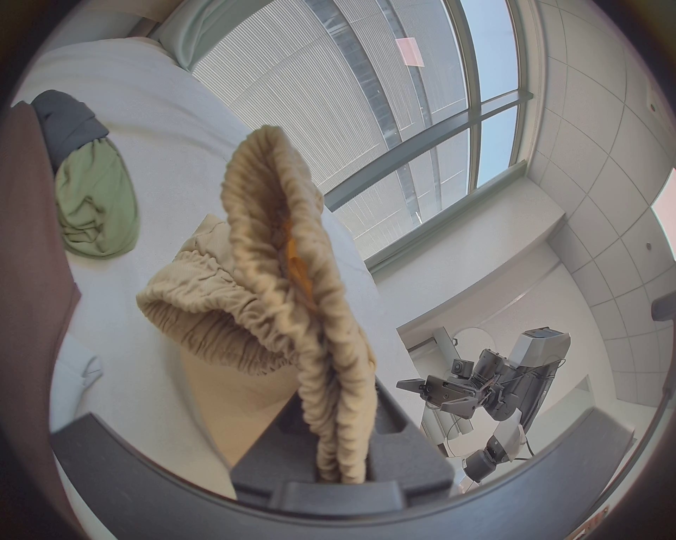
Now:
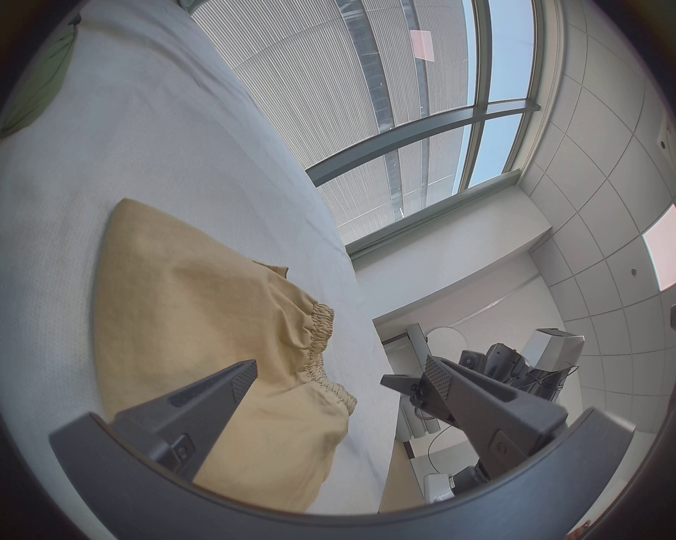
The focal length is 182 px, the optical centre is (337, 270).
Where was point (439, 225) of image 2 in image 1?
[454, 227]
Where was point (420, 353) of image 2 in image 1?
[447, 356]
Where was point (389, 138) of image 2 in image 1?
[398, 153]
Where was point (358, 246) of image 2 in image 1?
[380, 258]
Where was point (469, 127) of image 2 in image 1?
[468, 130]
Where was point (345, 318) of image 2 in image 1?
[369, 331]
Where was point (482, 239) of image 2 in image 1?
[498, 236]
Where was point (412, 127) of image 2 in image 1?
[417, 138]
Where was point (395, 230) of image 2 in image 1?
[412, 238]
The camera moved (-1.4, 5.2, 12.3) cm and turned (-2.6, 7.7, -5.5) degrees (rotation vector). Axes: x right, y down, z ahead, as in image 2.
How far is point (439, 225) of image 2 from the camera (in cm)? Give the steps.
Same point in image 1: (454, 227)
Lens distortion: too large to triangulate
Depth ≈ 190.6 cm
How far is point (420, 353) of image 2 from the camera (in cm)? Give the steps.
Same point in image 1: (447, 356)
Lens distortion: too large to triangulate
Depth ≈ 203.5 cm
